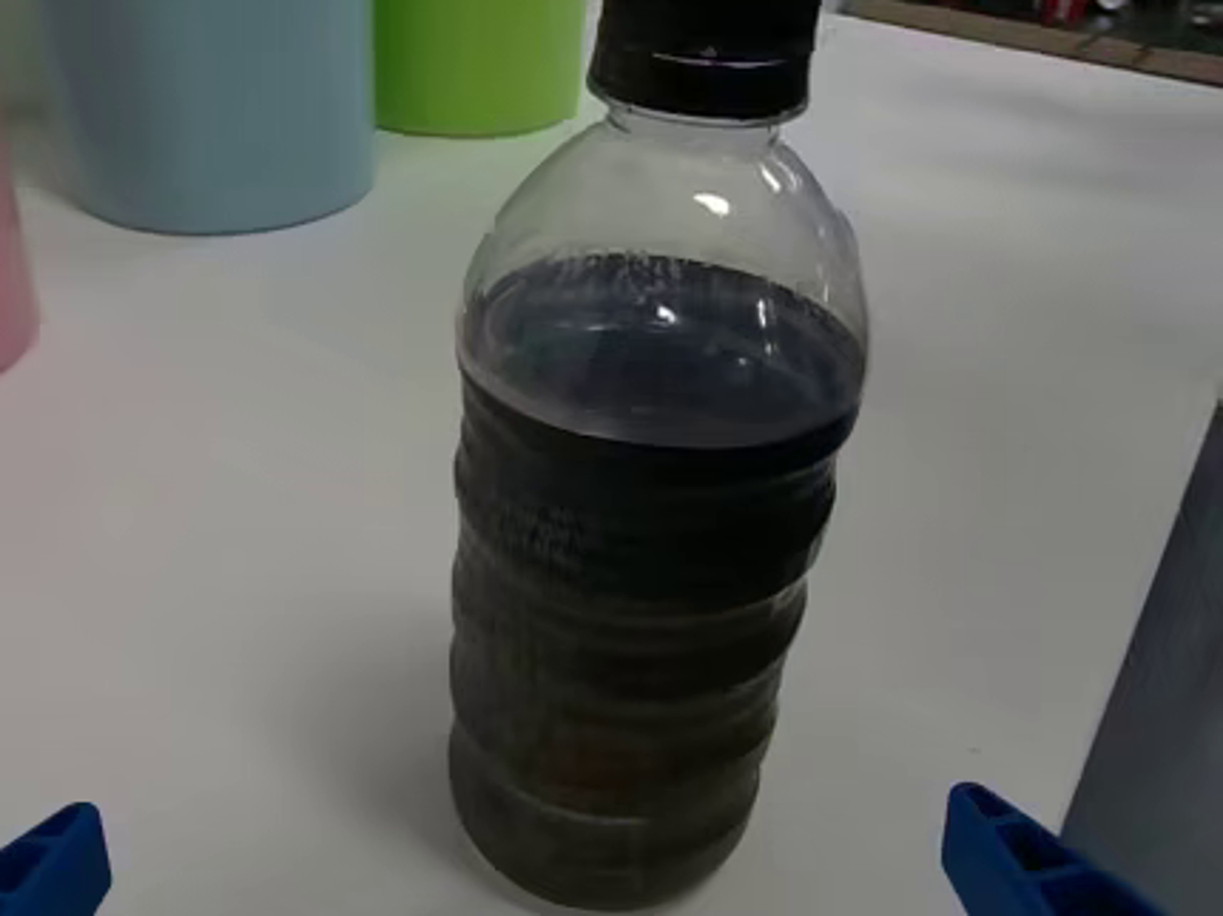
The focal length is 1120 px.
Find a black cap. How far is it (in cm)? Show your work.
Pixel: (706, 12)
Edge pixels: (604, 0), (815, 32)
Size in pixels = sqrt((815 - 604)^2 + (32 - 0)^2) = 213 px
Physical size: about 2.9 cm
Depth = focal length * physical size / size in pixels = 1120 * 2.9 / 213 = 15.2 cm
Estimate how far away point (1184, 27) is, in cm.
149.6
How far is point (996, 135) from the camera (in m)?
0.667
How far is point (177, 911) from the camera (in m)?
0.232
